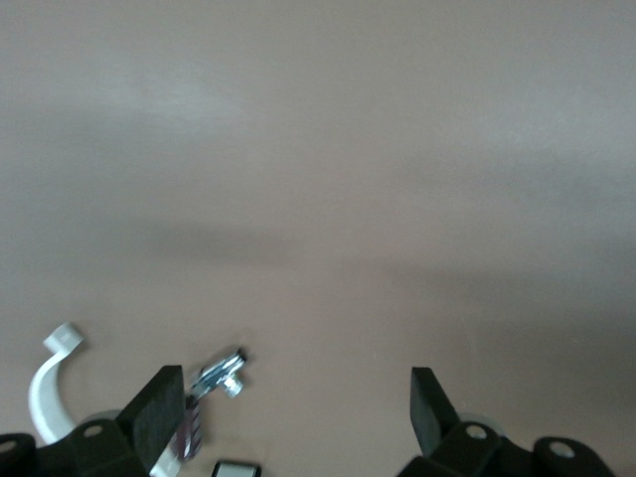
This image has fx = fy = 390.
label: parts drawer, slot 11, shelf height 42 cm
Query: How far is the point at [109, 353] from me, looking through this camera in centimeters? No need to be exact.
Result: 39
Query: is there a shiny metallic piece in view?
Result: Yes, there's a shiny metallic piece near the left gripper finger.
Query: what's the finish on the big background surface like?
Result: Smooth and plain, with a soft sheen
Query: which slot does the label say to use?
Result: The label says slot 11.
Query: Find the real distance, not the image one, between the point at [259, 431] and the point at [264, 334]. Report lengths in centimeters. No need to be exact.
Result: 12
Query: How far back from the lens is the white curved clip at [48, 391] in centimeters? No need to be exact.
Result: 40
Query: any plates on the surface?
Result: No, no plates visible.
